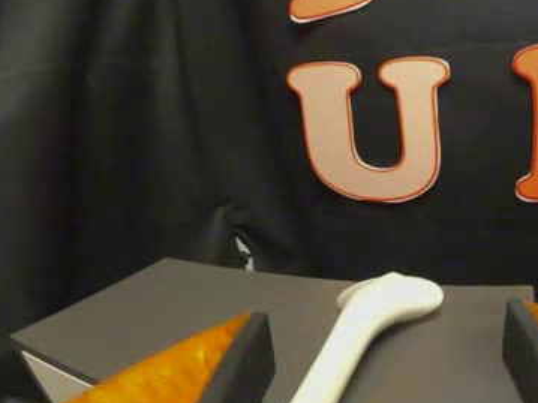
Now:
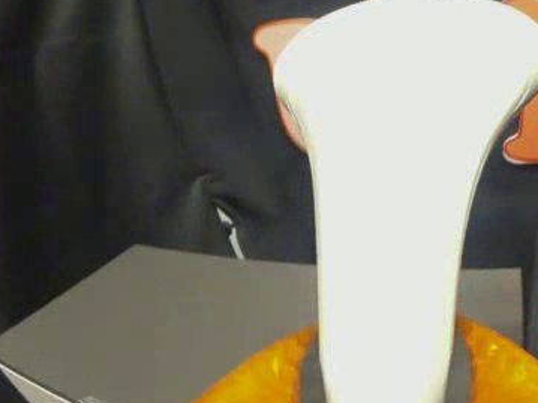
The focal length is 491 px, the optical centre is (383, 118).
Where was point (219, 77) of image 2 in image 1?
[248, 114]
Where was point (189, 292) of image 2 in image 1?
[224, 297]
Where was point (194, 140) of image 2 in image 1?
[221, 169]
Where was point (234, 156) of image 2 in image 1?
[256, 189]
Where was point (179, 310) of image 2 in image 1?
[214, 311]
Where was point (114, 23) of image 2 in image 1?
[156, 52]
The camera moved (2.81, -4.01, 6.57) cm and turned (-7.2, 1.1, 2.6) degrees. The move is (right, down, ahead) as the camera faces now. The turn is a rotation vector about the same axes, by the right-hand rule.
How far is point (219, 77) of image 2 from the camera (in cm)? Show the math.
Same point in image 1: (248, 114)
Lens distortion: too large to triangulate
Depth by eye: about 106.3 cm
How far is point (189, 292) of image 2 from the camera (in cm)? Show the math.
Same point in image 1: (224, 297)
Lens distortion: too large to triangulate
Depth by eye: about 50.6 cm
